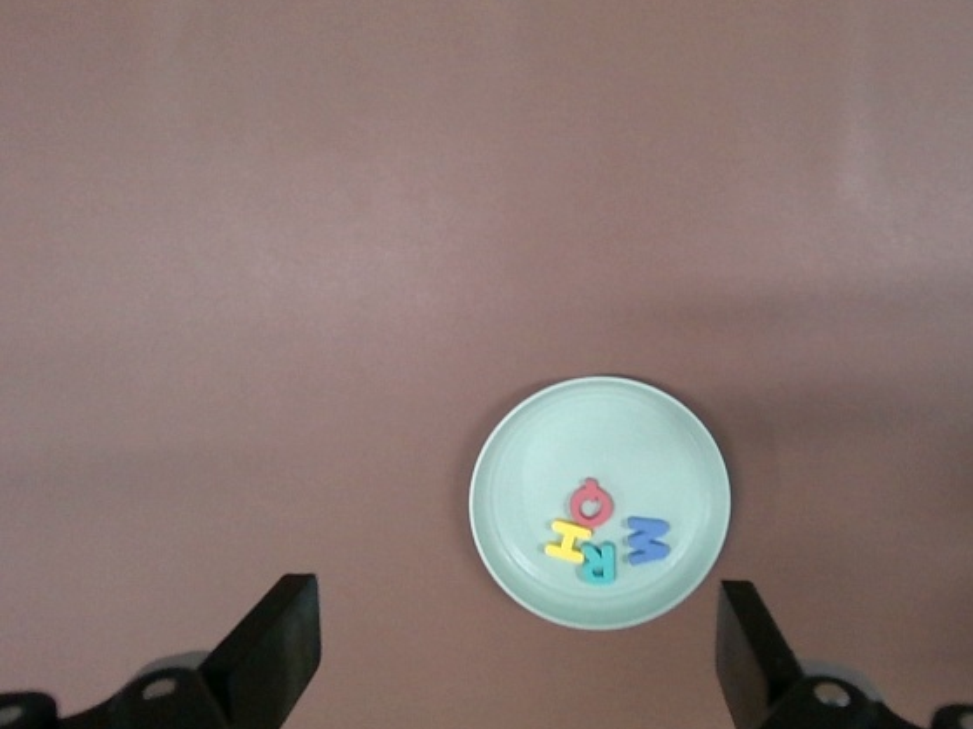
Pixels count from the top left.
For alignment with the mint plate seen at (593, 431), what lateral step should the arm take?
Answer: 3.3 centimeters right.
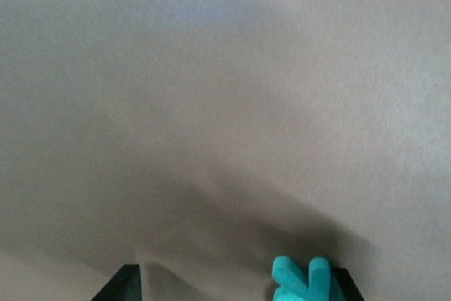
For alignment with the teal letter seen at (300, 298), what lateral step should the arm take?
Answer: 2.9 centimeters right.
